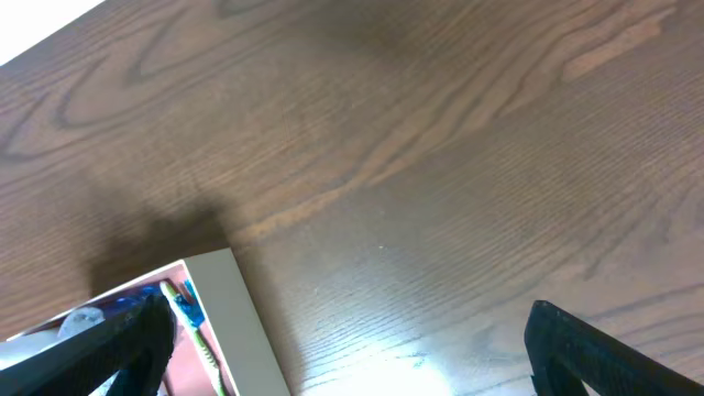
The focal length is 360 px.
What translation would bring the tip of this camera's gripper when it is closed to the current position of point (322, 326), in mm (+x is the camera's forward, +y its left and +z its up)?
(282, 27, -103)

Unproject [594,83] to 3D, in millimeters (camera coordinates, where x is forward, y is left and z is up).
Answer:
(350, -243, 112)

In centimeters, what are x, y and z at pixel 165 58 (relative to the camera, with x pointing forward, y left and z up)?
(41.5, 21.5, 16.1)

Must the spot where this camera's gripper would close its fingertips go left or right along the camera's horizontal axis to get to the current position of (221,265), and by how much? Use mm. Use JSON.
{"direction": "left", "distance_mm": 129}

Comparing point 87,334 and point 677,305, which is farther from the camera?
point 677,305

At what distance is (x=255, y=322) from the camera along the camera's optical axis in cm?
37.7

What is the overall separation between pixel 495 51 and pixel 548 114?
3.31 inches

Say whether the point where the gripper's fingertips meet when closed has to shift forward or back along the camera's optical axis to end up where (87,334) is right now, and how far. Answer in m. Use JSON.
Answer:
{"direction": "back", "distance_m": 0.024}

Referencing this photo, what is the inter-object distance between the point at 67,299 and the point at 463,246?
460 mm

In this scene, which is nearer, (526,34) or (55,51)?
(526,34)

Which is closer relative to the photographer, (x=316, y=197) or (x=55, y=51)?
(x=316, y=197)

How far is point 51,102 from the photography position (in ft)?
1.424

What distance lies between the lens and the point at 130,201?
41.4cm

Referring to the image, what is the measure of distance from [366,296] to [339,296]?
0.095 ft

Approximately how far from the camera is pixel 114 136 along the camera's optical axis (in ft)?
1.379

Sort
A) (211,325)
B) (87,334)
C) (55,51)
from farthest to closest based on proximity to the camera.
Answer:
(55,51) → (211,325) → (87,334)

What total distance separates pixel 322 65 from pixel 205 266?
241mm

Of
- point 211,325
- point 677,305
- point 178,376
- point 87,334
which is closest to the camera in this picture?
point 87,334

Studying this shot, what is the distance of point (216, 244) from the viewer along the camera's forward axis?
0.397m

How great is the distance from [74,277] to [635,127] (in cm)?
63.1

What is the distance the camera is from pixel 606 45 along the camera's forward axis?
349mm

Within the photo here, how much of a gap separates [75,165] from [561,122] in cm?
54.7

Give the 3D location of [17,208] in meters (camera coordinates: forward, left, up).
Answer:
(0.434, 0.407, -0.015)

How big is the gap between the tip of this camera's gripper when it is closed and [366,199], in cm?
28.4

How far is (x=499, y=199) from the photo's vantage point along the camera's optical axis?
1.173 ft

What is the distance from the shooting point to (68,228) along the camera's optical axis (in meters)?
0.424

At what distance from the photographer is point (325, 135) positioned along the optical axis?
1.264ft
